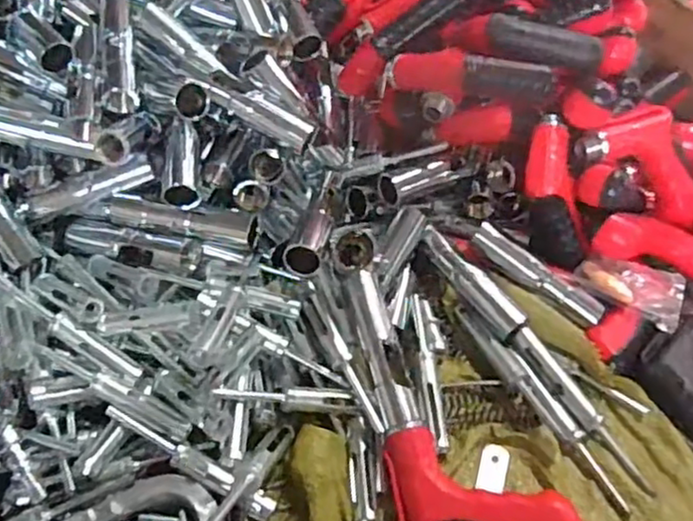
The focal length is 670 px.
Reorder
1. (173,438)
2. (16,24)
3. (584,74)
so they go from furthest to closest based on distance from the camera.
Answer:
(584,74) → (16,24) → (173,438)

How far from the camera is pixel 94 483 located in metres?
0.440

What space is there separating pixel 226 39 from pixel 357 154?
154 mm

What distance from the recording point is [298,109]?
55.3 cm

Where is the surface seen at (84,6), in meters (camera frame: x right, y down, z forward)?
(-0.235, -0.228, 0.579)

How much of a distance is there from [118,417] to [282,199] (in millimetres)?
234

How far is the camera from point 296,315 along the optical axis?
20.13 inches

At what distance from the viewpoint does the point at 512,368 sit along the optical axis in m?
0.518

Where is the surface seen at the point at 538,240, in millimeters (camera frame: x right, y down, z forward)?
(167, -18, 587)

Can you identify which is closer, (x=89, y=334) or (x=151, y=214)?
(x=89, y=334)

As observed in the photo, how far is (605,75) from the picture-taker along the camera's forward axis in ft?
2.041

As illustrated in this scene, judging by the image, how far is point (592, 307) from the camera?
1.802 ft

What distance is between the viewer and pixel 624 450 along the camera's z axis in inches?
20.16

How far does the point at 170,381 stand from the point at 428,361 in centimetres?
19.8

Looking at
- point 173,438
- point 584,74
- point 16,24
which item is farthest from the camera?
point 584,74

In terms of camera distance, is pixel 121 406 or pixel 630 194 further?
pixel 630 194

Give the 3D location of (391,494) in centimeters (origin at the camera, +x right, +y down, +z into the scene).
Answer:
(3.1, 16.0, 46.6)

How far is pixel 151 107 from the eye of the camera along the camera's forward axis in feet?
1.744

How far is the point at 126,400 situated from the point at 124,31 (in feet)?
0.981

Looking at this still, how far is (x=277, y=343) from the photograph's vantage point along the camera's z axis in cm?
49.3

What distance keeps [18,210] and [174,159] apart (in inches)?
5.54

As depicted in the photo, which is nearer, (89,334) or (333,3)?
(89,334)

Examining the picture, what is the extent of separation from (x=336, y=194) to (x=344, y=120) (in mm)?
106
